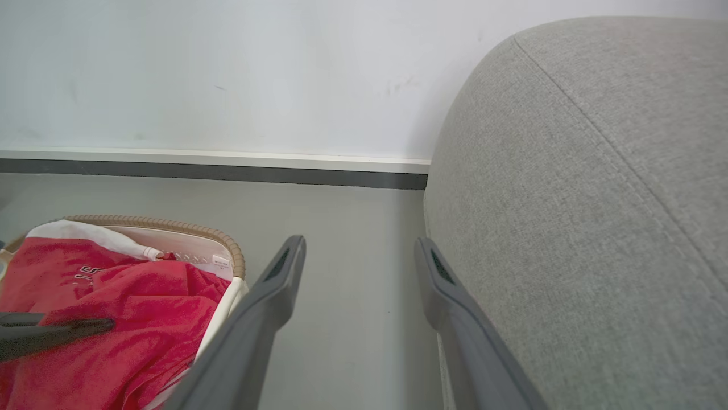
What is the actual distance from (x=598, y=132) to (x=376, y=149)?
40.7 centimetres

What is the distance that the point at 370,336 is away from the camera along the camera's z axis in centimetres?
38.9

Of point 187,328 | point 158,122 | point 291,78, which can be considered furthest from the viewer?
point 158,122

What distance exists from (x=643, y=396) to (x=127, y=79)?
2.188ft

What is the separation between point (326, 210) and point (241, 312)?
46.7cm

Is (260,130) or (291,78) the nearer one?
(291,78)

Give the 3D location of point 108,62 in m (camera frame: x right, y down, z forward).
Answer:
(-0.404, -0.262, 0.417)

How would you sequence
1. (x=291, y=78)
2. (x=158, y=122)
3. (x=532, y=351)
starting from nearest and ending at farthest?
(x=532, y=351) < (x=291, y=78) < (x=158, y=122)

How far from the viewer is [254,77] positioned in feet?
1.407

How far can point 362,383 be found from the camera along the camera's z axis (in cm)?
35.1

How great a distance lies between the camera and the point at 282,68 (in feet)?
1.364

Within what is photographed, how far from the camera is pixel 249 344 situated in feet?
0.216

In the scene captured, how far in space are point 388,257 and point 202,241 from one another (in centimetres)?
28.0

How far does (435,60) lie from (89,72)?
0.559 metres

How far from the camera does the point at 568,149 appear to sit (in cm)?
14.2

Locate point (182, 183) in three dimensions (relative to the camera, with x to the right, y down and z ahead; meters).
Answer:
(-0.370, -0.089, 0.565)

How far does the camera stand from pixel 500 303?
15.4 cm

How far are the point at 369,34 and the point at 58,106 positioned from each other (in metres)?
0.587

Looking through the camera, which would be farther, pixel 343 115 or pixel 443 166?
pixel 343 115

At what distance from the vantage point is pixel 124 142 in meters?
0.533

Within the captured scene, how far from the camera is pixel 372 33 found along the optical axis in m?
0.373

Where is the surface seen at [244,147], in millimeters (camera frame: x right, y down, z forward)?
(-226, -153, 532)
